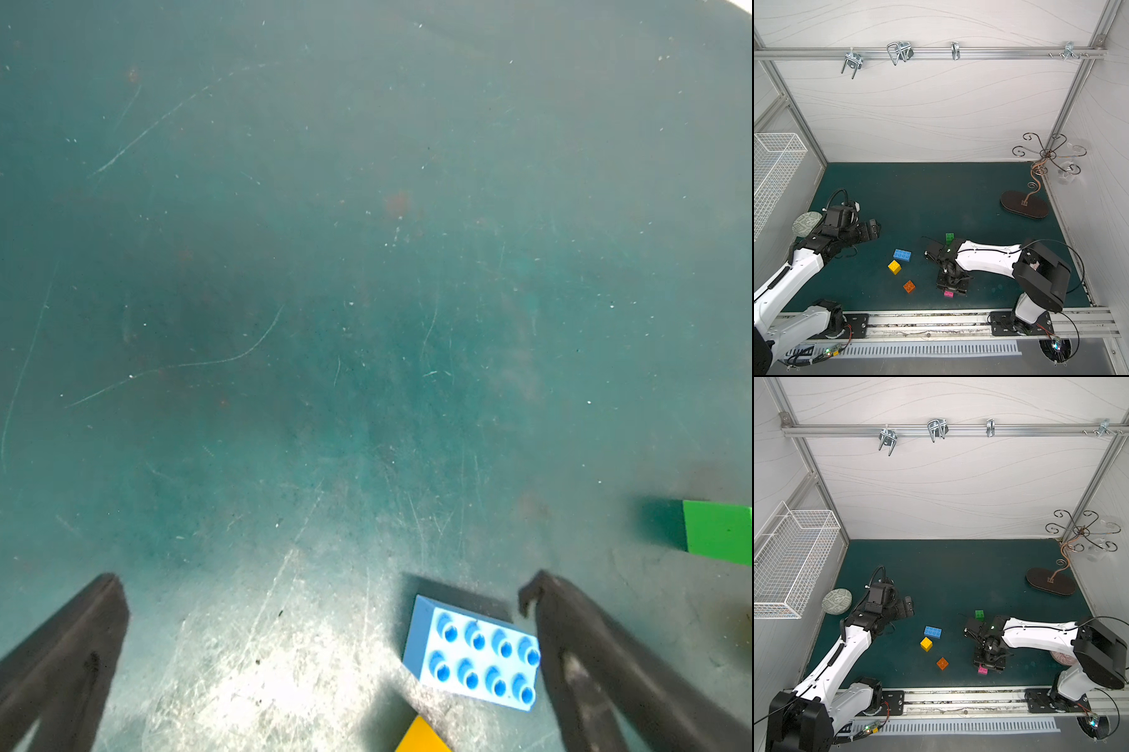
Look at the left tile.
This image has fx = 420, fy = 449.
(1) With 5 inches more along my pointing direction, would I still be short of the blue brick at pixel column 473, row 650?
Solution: no
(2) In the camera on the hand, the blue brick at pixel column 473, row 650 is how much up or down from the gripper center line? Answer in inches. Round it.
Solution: down: 4 inches
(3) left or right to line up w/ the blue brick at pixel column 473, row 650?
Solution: right
